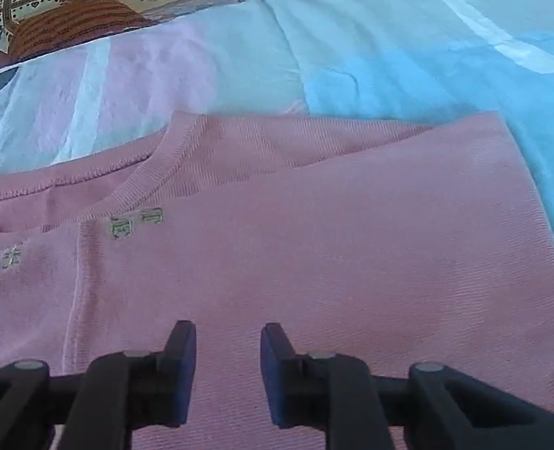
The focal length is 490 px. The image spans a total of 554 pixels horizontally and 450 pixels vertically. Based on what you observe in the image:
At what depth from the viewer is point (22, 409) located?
70 mm

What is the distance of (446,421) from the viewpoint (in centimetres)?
7.1

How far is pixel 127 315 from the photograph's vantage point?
0.214 metres

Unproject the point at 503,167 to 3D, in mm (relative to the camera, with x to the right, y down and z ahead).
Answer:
(115, -28, 232)

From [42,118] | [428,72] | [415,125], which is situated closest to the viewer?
[415,125]

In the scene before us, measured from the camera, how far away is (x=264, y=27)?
391mm

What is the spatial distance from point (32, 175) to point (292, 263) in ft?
0.648

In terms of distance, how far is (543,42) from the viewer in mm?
319

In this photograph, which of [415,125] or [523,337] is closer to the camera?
[523,337]

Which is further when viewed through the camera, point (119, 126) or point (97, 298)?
point (119, 126)

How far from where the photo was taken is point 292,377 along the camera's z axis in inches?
3.88

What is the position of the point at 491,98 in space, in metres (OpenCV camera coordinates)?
(0.136, -0.078, 0.284)

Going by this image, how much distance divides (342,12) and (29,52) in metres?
0.993

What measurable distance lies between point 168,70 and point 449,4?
0.799ft

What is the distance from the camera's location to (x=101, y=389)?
79mm

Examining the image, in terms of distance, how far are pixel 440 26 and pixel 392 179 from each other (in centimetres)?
18.6

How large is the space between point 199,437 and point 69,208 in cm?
16.9

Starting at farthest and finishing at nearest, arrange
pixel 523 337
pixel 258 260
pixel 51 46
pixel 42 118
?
pixel 51 46 > pixel 42 118 > pixel 258 260 > pixel 523 337

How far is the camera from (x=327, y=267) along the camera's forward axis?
0.213m

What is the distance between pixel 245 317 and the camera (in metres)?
0.203

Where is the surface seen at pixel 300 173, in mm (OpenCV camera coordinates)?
(12, -27, 255)

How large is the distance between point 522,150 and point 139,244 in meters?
0.212

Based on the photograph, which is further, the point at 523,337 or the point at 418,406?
the point at 523,337
